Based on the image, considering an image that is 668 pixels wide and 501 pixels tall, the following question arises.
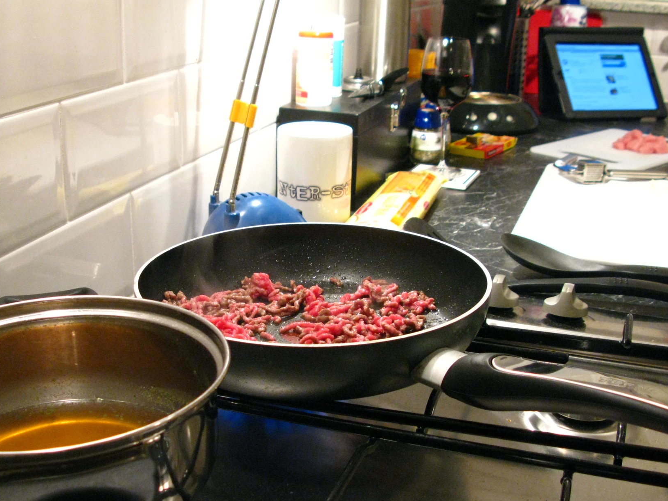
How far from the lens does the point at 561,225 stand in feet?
3.92

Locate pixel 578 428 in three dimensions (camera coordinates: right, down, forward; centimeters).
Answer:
(22, 16, 67)

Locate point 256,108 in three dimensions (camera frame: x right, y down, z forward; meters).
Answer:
(-0.10, -0.19, 1.00)

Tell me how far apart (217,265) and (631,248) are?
2.06 feet

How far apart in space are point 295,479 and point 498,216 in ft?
2.56

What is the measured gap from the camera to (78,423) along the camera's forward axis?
50 cm

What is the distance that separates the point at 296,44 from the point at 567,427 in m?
0.78

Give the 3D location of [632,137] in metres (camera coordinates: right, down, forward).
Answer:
(0.67, -0.25, 1.68)

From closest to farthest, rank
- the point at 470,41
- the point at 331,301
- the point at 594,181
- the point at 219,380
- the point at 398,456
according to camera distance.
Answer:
the point at 219,380, the point at 398,456, the point at 331,301, the point at 594,181, the point at 470,41

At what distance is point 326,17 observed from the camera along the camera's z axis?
1.25 m

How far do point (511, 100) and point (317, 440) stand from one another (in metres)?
1.37

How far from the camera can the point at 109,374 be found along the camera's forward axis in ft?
1.75

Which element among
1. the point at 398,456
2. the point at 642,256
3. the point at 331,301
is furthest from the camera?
the point at 642,256

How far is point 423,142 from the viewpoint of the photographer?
1.49m

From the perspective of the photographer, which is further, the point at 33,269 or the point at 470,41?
the point at 470,41

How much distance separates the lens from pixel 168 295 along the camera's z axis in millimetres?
729

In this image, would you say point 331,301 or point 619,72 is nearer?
point 331,301

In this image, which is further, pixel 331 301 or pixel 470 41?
pixel 470 41

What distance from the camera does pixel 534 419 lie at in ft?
2.25

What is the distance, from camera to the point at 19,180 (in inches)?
26.1

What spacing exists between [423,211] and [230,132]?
1.31 feet

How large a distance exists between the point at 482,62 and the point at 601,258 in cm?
95

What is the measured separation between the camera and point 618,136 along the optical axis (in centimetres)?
177
